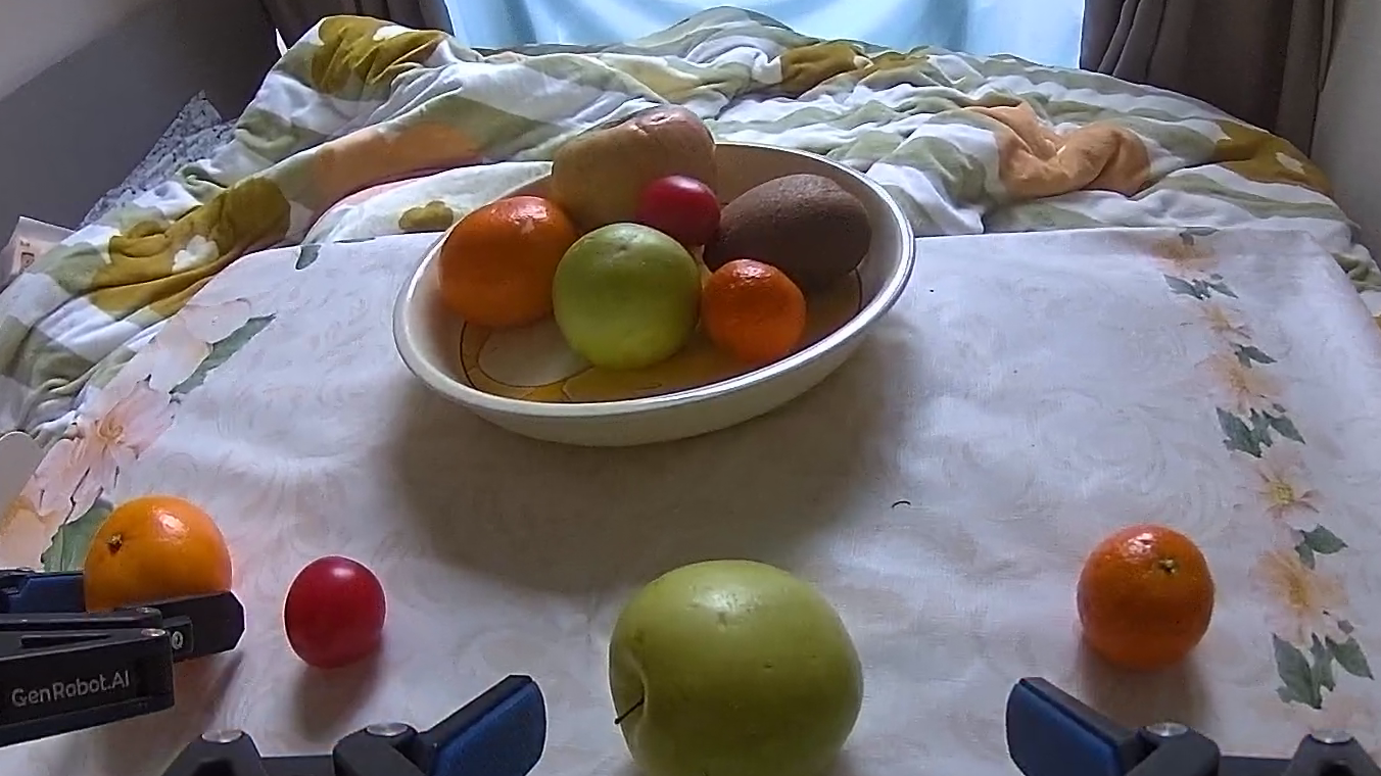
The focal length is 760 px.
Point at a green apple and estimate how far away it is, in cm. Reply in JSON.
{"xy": [735, 679], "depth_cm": 14.3}
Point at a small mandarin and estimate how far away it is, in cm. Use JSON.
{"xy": [1144, 596], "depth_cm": 16.9}
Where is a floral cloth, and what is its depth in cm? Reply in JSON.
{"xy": [1066, 368], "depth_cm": 26.4}
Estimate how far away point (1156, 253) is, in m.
0.32
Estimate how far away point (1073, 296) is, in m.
0.29
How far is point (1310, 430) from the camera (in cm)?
23.4
